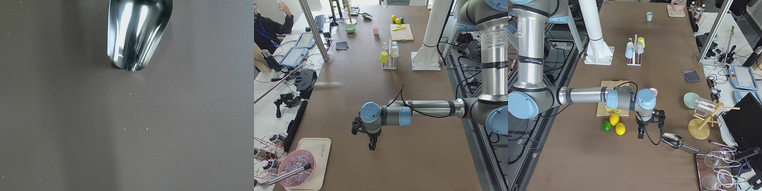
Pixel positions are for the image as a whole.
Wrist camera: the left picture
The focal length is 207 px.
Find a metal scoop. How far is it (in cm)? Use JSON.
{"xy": [136, 34], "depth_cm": 33.5}
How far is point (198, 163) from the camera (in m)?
0.362
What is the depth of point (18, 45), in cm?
35.7
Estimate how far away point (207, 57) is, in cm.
35.5
